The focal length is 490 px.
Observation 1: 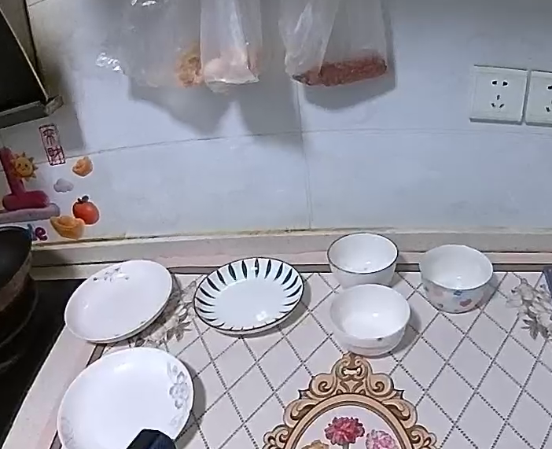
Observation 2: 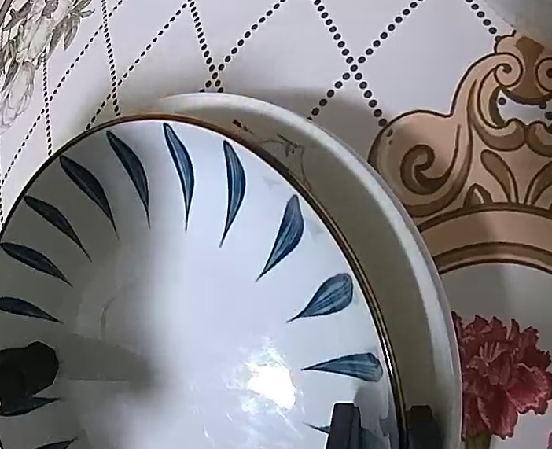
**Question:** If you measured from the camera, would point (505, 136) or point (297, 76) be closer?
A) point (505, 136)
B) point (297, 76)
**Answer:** A)

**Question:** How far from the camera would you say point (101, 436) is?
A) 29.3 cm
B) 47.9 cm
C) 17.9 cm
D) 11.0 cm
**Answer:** C)

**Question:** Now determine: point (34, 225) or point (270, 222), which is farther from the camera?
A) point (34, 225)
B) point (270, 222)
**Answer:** A)

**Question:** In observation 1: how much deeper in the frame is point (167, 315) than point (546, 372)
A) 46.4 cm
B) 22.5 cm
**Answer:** B)

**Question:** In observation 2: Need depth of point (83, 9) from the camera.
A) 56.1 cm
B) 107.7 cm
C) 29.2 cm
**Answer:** C)

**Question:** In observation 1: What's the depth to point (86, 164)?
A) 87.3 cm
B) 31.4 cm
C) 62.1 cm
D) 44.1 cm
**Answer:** A)

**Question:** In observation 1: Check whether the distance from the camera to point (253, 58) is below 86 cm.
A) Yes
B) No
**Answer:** A)

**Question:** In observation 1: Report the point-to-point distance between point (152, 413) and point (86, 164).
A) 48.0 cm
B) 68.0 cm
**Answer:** A)

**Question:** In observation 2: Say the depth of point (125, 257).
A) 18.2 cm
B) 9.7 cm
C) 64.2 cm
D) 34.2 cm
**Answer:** A)

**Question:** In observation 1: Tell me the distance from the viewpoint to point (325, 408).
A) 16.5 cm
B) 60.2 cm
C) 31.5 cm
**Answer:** B)

